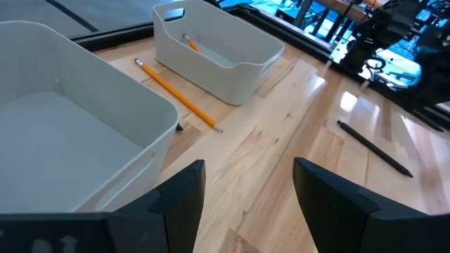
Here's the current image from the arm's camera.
Query: Give the along-axis distance from the fingertip plane to the pencil seen at <181, 98>. (Unit: mm)
Result: 230mm.
Query: gripper to the pencil seen at <181, 98>: go left or go right?
Result: Left.
